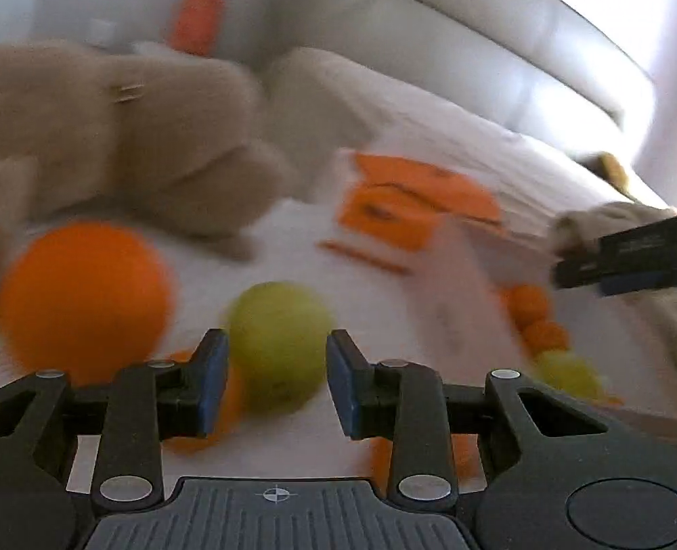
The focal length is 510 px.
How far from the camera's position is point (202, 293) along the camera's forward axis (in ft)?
0.974

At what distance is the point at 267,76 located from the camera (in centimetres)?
142.1

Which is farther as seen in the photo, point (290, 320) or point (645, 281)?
point (645, 281)

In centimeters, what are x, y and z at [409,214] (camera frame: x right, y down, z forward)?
(5.7, -4.8, 40.3)

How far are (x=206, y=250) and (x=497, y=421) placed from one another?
0.910 feet

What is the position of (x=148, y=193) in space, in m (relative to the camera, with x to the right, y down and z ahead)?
(-0.117, -0.050, 0.294)

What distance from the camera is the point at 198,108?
0.271m

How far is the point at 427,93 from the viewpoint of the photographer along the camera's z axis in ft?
5.084

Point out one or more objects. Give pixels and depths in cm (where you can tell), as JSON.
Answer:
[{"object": "green apple", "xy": [280, 348], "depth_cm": 22.2}, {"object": "beige teddy bear", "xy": [111, 139], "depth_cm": 25.3}, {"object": "big orange", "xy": [84, 294], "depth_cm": 17.5}, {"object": "small orange", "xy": [229, 409]}]

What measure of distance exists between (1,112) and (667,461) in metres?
0.293

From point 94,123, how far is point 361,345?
0.211m

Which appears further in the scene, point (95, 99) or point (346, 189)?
point (346, 189)

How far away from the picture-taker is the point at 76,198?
26.1 cm

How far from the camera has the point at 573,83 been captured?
182.8cm

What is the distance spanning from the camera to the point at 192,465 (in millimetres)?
199

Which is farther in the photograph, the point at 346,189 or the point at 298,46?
the point at 298,46

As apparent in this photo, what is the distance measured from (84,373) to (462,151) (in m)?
0.817

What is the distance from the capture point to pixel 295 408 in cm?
23.4
